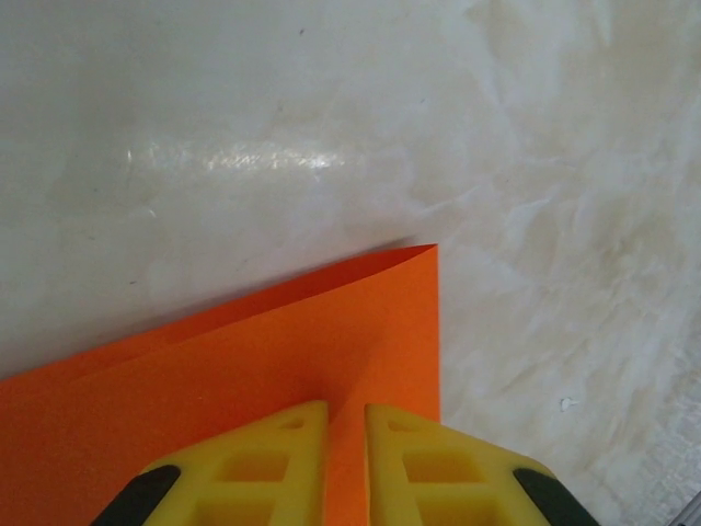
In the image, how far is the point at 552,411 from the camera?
0.183 meters

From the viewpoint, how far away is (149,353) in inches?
2.91

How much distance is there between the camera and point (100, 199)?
68 millimetres

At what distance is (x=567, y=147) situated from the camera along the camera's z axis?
0.135 metres

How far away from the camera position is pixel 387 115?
94mm

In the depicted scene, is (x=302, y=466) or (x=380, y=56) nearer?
(x=302, y=466)

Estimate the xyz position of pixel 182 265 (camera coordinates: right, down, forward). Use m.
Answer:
(-0.029, 0.000, 0.078)

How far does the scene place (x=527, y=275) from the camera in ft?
0.466

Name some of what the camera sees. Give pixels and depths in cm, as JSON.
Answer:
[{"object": "pale marble-look table", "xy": [219, 110], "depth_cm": 7.4}, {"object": "sheet", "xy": [252, 362], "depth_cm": 8.5}]

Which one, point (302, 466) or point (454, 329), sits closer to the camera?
point (302, 466)

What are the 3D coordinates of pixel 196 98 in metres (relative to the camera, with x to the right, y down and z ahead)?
(-0.025, -0.028, 0.072)

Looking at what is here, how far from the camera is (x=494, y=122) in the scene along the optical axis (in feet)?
0.371

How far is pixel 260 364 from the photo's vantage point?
86 mm

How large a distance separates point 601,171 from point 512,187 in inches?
1.98

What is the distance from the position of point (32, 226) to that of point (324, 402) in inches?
2.39

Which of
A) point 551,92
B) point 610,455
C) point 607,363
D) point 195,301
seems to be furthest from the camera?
point 610,455

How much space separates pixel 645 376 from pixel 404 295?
20.9 cm

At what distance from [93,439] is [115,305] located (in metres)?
0.023
